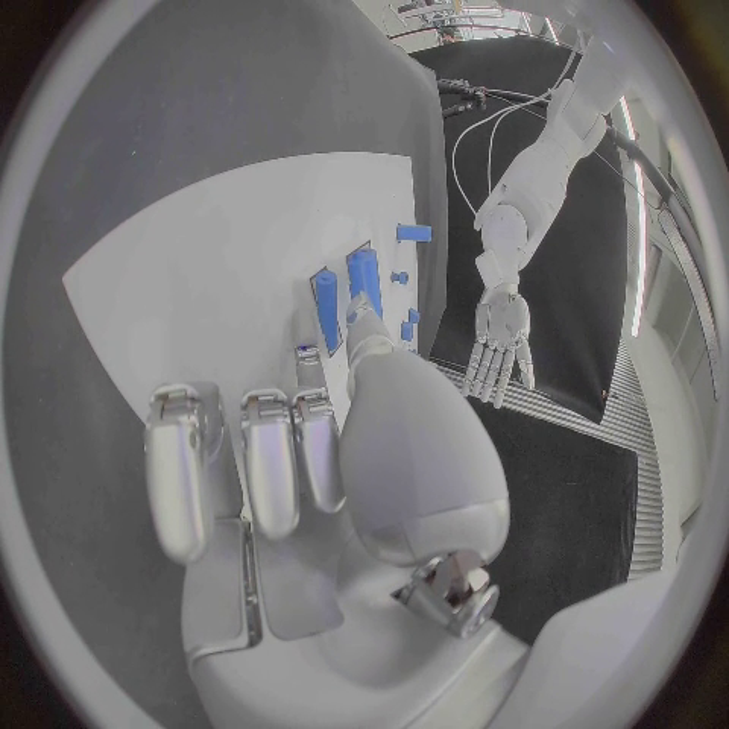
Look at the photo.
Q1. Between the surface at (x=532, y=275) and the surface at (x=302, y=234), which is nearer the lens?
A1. The surface at (x=302, y=234) is closest.

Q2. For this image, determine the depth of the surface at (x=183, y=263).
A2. Maybe 2.8 inches.

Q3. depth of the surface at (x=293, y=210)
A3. 4.8 inches or so.

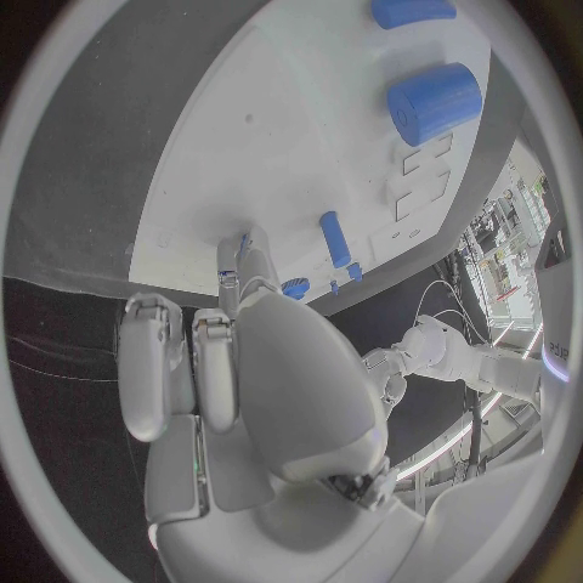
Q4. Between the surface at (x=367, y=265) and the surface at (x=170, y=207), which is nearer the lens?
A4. The surface at (x=170, y=207) is closest.

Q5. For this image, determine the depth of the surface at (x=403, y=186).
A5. Maybe 4.6 inches.

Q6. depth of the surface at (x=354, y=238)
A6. 8.0 inches or so.

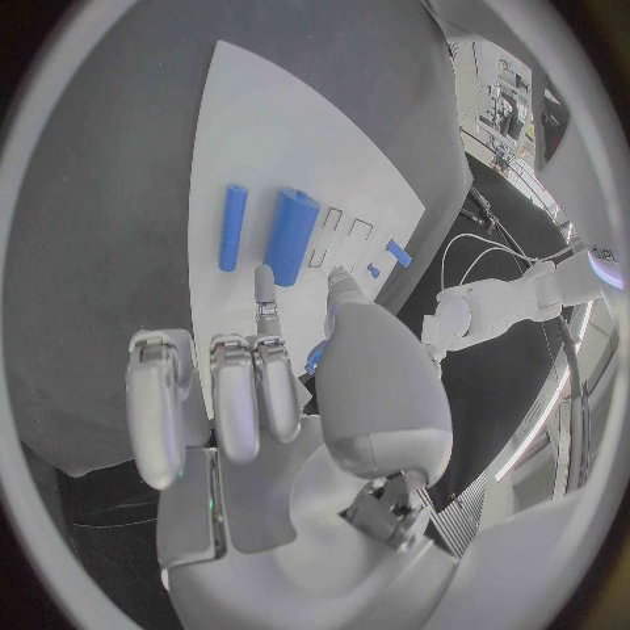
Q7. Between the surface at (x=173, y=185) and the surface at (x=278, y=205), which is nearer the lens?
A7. The surface at (x=173, y=185) is closest.

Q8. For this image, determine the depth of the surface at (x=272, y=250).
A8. Maybe 5.4 inches.

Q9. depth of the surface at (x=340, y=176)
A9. 5.9 inches or so.

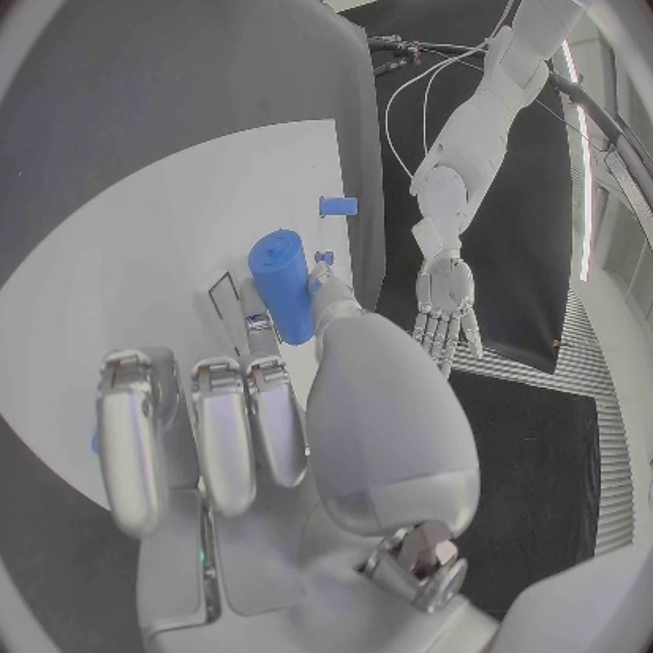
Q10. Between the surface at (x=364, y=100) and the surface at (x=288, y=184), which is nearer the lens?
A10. The surface at (x=288, y=184) is closest.

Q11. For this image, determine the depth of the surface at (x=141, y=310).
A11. Maybe 3.4 inches.

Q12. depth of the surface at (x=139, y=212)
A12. 3.1 inches or so.

